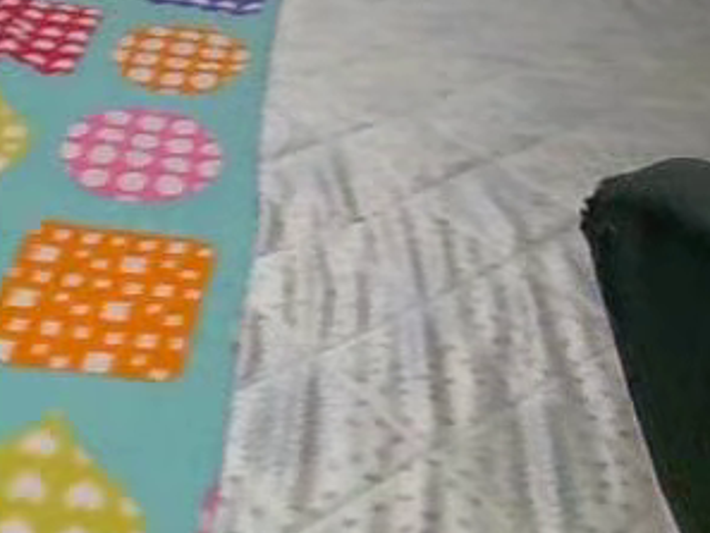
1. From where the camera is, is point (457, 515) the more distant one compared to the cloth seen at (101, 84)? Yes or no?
No
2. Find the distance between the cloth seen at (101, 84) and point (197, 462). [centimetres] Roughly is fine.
Estimated: 42 centimetres.
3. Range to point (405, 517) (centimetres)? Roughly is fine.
I'd estimate 57 centimetres.
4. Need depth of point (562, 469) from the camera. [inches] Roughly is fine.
It's roughly 24 inches from the lens.
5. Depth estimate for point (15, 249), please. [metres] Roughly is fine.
0.68 metres, roughly.
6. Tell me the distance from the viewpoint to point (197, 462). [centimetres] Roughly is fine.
Roughly 57 centimetres.
